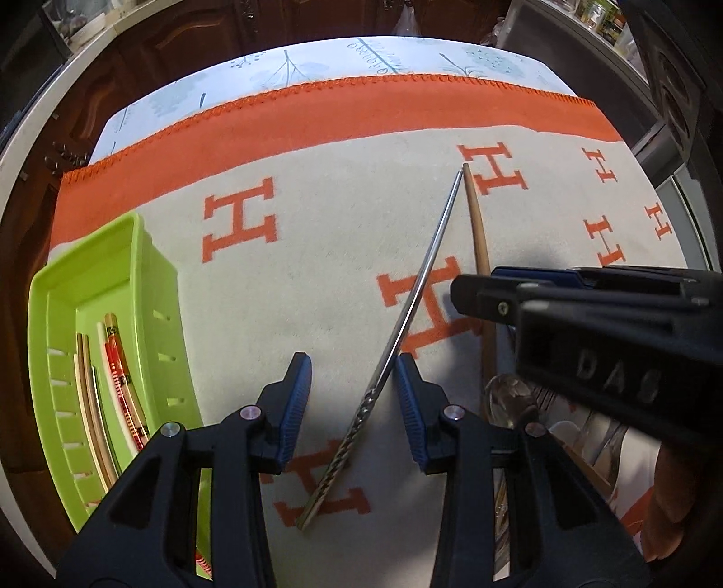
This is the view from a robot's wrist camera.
From the camera, how far is the cream blanket @ (x=316, y=253)?
[A] 3.6 centimeters
[B] 28.1 centimeters
[C] 7.2 centimeters
[D] 14.2 centimeters

D

Looking at this photo, what's the depth of the metal chopstick @ (x=406, y=321)?
[A] 60.8 centimeters
[B] 28.5 centimeters
[C] 13.4 centimeters
[D] 129.7 centimeters

C

Next: the green tray @ (x=149, y=276) or the spot at (x=257, y=462), which is closer to the camera?
[A] the green tray @ (x=149, y=276)
[B] the spot at (x=257, y=462)

B

